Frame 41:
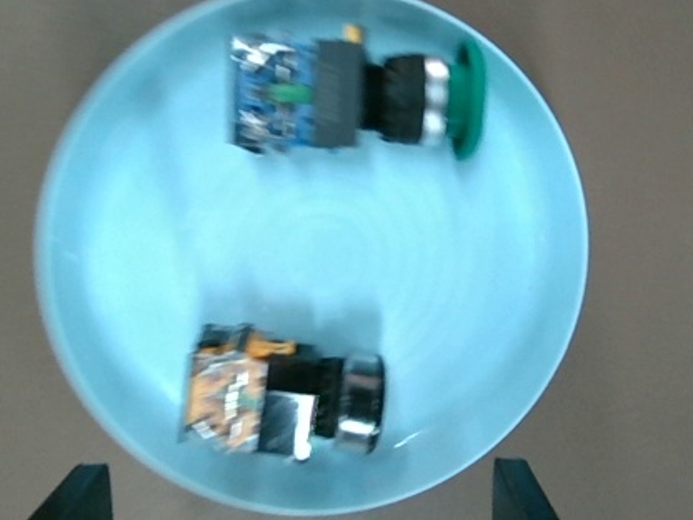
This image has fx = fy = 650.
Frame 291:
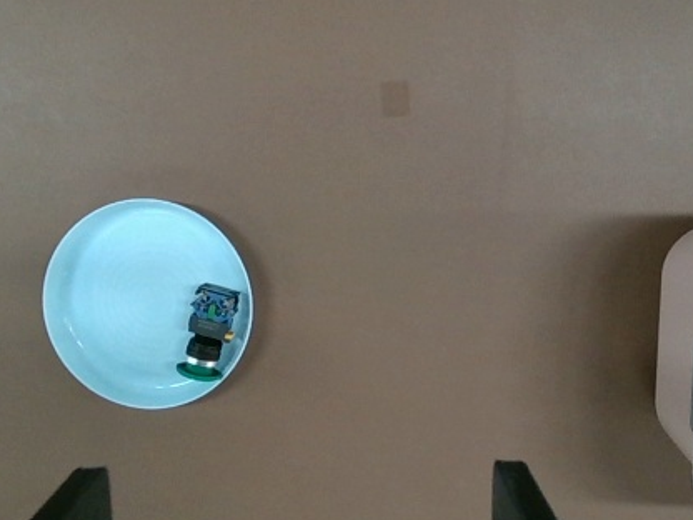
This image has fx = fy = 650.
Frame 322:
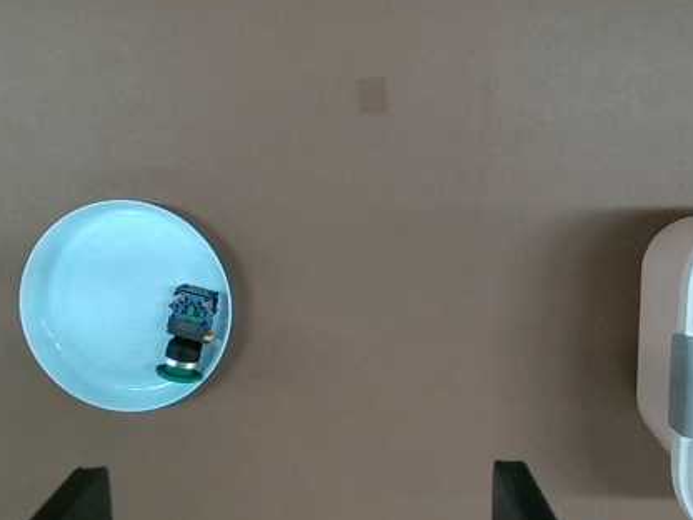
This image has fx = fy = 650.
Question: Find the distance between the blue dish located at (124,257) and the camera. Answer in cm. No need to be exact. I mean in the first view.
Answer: 23 cm.

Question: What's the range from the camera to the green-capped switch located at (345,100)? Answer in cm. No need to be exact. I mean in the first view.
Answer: 19 cm.

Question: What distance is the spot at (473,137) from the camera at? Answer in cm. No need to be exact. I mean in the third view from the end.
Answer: 20 cm.

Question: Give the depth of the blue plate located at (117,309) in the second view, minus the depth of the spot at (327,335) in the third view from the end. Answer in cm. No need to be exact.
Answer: 33 cm.

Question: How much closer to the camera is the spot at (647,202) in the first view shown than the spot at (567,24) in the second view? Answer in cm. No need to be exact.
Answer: 28 cm.

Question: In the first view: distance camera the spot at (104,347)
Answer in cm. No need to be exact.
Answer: 23 cm.

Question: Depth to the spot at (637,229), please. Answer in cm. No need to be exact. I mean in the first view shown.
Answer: 24 cm.

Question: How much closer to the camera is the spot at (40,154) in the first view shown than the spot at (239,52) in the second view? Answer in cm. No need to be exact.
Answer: 32 cm.

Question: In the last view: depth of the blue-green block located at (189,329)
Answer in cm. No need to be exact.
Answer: 54 cm.

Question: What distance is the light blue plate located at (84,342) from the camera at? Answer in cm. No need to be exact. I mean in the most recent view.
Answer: 58 cm.

